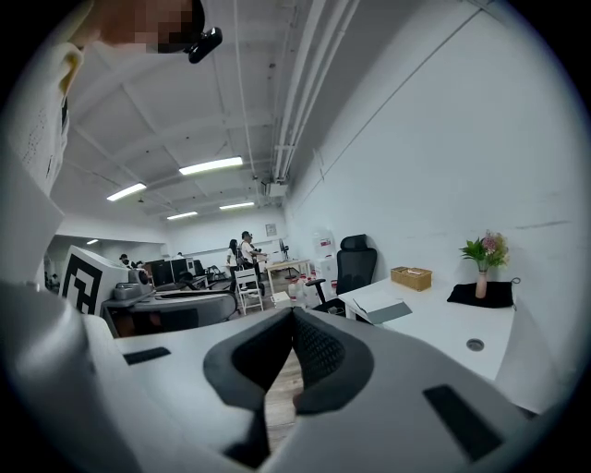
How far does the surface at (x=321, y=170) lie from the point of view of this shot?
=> 203.9 centimeters
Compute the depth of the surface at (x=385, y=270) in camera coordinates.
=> 113.2 centimeters
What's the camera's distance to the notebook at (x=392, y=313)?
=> 51.8 centimeters
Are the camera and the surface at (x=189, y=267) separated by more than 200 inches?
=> no
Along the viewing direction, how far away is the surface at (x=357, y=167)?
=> 127.2 centimeters
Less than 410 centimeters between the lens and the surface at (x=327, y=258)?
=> yes
